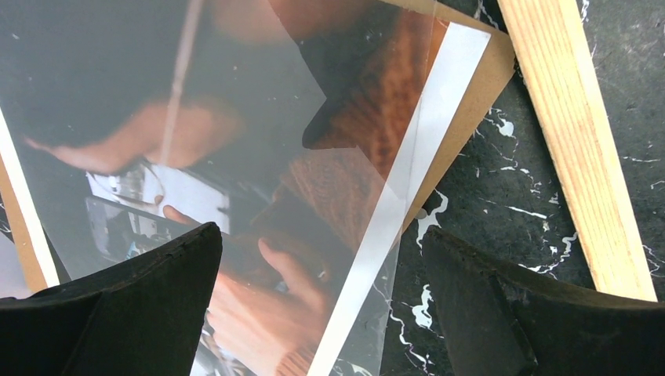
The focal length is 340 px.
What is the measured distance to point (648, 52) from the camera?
0.386 feet

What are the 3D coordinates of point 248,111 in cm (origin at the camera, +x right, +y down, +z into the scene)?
(-4.0, -4.1, 17.5)

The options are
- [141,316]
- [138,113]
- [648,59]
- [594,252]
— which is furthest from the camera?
[138,113]

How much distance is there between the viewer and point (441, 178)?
0.542ft

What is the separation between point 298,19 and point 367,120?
53 millimetres

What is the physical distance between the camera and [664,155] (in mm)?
132

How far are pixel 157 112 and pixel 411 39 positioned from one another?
0.475 ft

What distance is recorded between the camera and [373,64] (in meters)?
0.144

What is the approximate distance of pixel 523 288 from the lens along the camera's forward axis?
0.256ft

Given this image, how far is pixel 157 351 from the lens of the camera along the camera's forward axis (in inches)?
3.67

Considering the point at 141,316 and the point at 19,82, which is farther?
the point at 19,82

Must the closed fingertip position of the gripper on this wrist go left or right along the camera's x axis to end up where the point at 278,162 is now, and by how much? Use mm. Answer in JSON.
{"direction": "left", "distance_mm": 24}

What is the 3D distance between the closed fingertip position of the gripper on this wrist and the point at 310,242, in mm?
61

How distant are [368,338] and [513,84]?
0.186 m

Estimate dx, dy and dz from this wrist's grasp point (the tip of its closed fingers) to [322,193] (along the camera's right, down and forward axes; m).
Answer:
(0.000, -0.016, 0.038)

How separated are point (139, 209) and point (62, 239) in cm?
11.7

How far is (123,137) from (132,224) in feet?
0.251

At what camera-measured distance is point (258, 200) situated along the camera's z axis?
0.671ft

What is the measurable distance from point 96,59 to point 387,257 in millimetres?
200

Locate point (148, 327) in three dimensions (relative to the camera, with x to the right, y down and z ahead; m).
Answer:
(-0.047, 0.036, 0.089)

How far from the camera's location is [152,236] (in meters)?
0.256

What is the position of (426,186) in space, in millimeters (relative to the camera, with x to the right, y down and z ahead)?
(49, -2, 165)

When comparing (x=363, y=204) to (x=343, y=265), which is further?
(x=343, y=265)

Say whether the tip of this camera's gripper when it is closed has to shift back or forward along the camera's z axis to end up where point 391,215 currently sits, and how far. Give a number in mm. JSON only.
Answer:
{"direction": "forward", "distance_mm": 31}

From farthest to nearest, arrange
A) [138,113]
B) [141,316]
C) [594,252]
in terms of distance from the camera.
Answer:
[138,113] > [594,252] > [141,316]

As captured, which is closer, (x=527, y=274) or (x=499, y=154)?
(x=527, y=274)

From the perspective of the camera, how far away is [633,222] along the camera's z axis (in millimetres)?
143
